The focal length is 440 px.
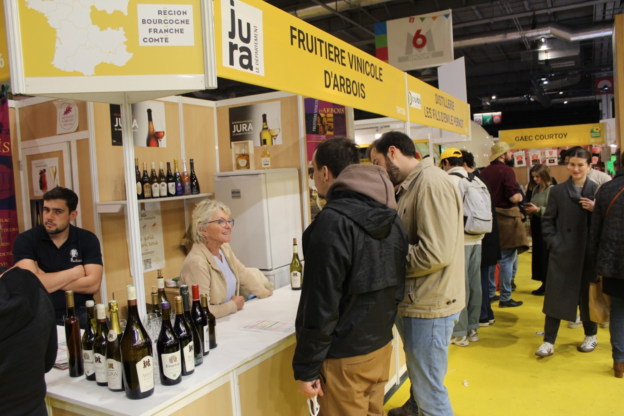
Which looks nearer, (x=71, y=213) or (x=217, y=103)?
(x=71, y=213)

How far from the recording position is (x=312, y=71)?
242 cm

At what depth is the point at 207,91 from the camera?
13.1m

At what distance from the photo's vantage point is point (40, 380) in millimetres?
1414

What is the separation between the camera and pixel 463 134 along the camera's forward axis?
6090 mm

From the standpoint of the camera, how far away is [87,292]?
290 centimetres

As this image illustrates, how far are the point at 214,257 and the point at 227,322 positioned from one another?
39cm

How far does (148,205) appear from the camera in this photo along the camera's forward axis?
3906mm

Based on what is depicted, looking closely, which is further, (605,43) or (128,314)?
(605,43)

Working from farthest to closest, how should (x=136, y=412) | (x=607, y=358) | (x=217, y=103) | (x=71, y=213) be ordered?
(x=217, y=103), (x=607, y=358), (x=71, y=213), (x=136, y=412)

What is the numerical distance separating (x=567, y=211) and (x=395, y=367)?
5.92ft

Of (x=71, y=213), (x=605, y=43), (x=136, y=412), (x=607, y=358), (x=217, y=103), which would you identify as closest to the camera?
(x=136, y=412)

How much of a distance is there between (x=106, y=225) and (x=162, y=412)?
100 inches

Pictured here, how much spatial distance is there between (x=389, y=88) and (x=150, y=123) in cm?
211

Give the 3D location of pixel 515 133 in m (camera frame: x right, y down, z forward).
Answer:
(5.90, -2.15, 12.83)

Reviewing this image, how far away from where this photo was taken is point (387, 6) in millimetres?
9016

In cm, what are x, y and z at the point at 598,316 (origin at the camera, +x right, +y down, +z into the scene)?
(224, 85, 346)

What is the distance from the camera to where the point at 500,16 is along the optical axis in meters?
9.52

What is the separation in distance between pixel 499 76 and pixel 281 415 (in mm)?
16877

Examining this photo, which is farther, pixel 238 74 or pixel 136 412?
pixel 238 74

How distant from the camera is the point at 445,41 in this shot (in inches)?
247

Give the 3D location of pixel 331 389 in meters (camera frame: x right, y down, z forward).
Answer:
(0.07, 0.69, 1.69)

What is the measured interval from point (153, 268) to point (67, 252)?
0.98 metres
